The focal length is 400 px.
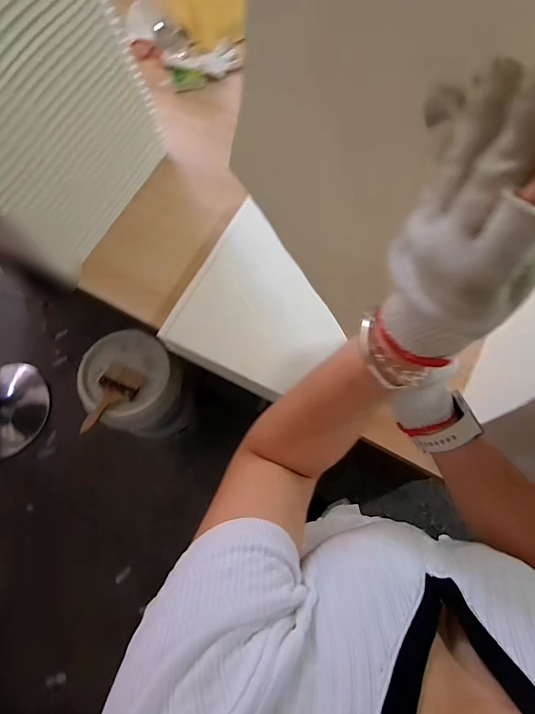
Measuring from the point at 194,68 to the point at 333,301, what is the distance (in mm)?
819

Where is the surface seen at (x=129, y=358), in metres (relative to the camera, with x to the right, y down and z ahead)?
(-0.383, 0.005, 1.106)

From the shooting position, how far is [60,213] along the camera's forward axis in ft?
2.38

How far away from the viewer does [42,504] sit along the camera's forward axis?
4.707 feet

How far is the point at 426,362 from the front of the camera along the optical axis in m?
0.27

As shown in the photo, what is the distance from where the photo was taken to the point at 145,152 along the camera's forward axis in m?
0.82

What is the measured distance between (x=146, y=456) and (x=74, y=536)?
37.5cm

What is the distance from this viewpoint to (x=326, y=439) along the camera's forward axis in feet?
1.12

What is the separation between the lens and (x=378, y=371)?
280 mm

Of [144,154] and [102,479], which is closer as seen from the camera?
[144,154]

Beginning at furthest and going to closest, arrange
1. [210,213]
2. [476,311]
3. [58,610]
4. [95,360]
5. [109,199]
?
[58,610] → [95,360] → [210,213] → [109,199] → [476,311]

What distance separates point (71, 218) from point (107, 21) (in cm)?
32.3

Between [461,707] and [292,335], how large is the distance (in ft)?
1.68

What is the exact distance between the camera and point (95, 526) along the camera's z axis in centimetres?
139.6

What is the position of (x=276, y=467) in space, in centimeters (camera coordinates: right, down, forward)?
(0.8, 9.3, 33.3)

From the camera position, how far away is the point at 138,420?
1.09 m

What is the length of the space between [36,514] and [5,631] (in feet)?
1.17

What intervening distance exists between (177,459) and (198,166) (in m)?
0.94

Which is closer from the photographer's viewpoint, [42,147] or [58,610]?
[42,147]

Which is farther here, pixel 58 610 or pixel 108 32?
pixel 58 610

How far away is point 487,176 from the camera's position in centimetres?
18.2

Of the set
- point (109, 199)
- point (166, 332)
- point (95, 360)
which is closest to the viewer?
point (166, 332)

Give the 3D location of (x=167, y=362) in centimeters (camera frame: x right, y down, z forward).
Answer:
(-26.7, 1.5, 106.4)
